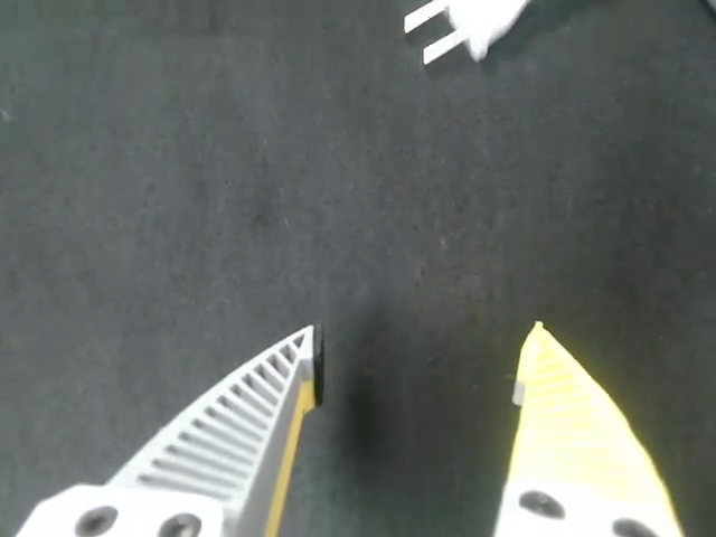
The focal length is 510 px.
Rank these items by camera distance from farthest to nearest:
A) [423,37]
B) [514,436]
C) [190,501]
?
[423,37]
[514,436]
[190,501]

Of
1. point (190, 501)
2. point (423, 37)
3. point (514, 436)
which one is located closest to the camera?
point (190, 501)

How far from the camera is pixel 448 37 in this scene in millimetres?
156

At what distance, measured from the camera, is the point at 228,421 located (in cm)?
9.1

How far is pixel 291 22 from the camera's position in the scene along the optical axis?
0.525 feet

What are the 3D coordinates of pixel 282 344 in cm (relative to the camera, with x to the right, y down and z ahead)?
(-1.4, 1.8, 11.2)

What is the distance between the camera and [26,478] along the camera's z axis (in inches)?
5.43

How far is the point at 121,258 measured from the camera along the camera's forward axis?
14.8 centimetres

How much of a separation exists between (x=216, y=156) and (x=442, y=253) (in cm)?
7.3

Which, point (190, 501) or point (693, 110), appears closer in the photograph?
point (190, 501)

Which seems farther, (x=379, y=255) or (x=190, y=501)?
(x=379, y=255)

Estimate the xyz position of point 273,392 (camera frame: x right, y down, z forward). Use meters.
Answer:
(-0.014, 0.025, 0.099)

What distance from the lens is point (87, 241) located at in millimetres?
149

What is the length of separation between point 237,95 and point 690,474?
0.165m

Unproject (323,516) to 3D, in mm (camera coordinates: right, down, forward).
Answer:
(-6, 66, 134)

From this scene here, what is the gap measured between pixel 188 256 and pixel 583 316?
0.112 m

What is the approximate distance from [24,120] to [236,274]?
83mm

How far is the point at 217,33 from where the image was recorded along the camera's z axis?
0.160 m

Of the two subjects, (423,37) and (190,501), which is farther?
(423,37)

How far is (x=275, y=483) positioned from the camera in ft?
0.292

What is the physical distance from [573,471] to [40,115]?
17.0cm

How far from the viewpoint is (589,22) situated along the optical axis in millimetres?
157

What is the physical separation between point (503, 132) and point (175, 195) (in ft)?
0.325
